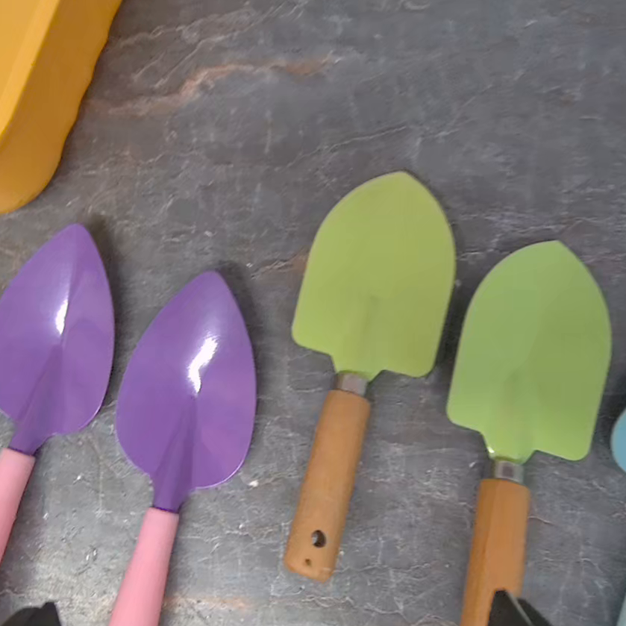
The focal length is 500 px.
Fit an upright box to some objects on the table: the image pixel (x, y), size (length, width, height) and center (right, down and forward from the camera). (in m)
- green trowel: [377, 286]; [0.184, 0.072, 0.037]; [0.023, 0.023, 0.244] m

